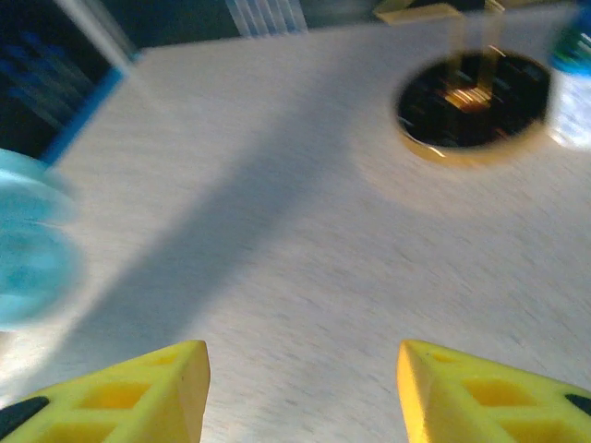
<question>The spot at column 199, row 313 nearer to the lens than the spot at column 317, row 38?
Options: Yes | No</question>
<answer>Yes</answer>
<question>Find the distance between the spot at column 537, row 380 and the camera.
Options: 4.2 centimetres | 6.8 centimetres</question>
<answer>6.8 centimetres</answer>
<question>Work out which of the spot at column 147, row 77 and the spot at column 338, row 245 is closer to the camera.
Options: the spot at column 147, row 77 | the spot at column 338, row 245</question>
<answer>the spot at column 338, row 245</answer>
<question>When you look at this picture and think about how far things are from the camera, which would you say is nearer, the spot at column 185, row 364 or the spot at column 66, row 31?
Options: the spot at column 185, row 364 | the spot at column 66, row 31</question>
<answer>the spot at column 185, row 364</answer>
<question>Can you measure the spot at column 199, row 313 to the spot at column 147, row 77?
Options: 52.5 centimetres | 99.0 centimetres</question>
<answer>52.5 centimetres</answer>
